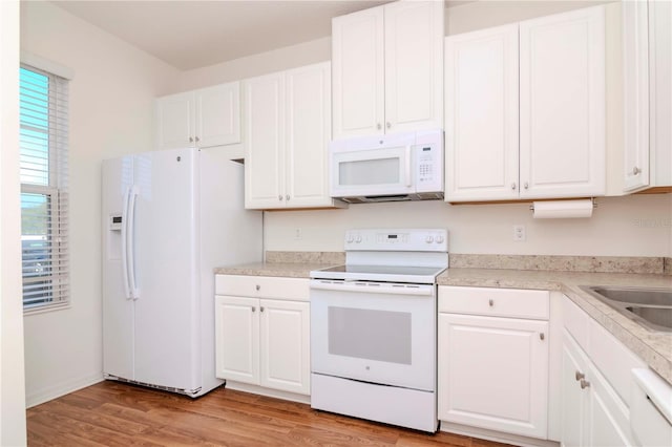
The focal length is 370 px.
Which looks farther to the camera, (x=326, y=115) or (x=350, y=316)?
(x=326, y=115)

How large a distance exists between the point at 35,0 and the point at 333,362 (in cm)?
307

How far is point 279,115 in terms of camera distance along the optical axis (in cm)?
275

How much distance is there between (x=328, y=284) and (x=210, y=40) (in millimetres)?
2256

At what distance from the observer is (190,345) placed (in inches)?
97.2

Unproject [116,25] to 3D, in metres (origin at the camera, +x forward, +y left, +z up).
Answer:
(2.82, 1.68, 1.51)

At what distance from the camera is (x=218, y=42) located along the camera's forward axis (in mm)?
3062

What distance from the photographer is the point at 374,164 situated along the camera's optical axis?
2.42 meters

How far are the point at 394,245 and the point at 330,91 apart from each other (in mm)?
1171

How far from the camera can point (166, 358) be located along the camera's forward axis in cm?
254

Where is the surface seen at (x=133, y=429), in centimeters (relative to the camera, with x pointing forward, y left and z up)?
(211, 115, -118)

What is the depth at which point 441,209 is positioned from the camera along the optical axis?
260 cm

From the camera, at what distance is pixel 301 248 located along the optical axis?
3.06 metres

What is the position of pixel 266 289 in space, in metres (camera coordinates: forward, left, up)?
(2.47, 0.47, -0.44)

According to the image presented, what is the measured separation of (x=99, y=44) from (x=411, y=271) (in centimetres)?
291

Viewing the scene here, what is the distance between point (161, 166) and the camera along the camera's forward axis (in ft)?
8.40

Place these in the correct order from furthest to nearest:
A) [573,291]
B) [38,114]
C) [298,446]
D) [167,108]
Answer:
1. [167,108]
2. [38,114]
3. [298,446]
4. [573,291]

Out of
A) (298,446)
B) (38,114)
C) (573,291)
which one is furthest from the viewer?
(38,114)

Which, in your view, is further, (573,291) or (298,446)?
(298,446)

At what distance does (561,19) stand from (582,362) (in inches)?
70.1

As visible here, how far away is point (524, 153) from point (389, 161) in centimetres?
78

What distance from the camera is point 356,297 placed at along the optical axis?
7.18 feet

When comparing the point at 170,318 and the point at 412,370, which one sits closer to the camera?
the point at 412,370
